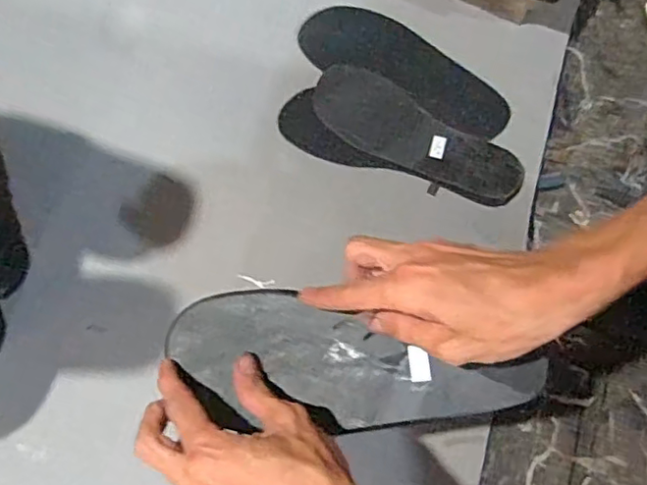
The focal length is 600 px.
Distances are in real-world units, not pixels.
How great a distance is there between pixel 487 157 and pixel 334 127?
6.21 inches

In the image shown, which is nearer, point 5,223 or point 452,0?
point 5,223

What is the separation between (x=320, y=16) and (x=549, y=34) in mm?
247

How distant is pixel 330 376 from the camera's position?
424mm

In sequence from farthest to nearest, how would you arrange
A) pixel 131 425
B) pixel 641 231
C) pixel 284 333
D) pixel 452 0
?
1. pixel 452 0
2. pixel 131 425
3. pixel 284 333
4. pixel 641 231

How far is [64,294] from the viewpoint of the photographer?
23.70 inches

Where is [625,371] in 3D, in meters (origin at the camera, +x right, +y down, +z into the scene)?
(0.271, 0.115, 0.530)

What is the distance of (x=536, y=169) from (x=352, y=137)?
18.8 centimetres

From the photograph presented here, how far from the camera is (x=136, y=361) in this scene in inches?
22.17

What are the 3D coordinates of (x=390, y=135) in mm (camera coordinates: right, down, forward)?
(68, -108, 608)

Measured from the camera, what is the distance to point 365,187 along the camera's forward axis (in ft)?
1.957

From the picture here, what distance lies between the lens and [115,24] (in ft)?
2.219

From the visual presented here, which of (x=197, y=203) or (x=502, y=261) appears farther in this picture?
(x=197, y=203)

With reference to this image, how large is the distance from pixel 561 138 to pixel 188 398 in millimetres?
446

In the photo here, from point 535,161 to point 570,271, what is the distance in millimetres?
286

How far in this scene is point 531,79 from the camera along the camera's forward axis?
24.72 inches

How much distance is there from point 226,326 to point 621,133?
0.445 m

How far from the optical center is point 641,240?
13.39 inches

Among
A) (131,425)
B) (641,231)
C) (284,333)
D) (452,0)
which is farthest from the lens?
(452,0)

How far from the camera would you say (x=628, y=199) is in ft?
1.925

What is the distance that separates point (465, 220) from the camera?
59.2cm

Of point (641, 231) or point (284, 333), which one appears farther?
point (284, 333)

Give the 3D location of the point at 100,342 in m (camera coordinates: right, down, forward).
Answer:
(-0.210, 0.094, 0.578)
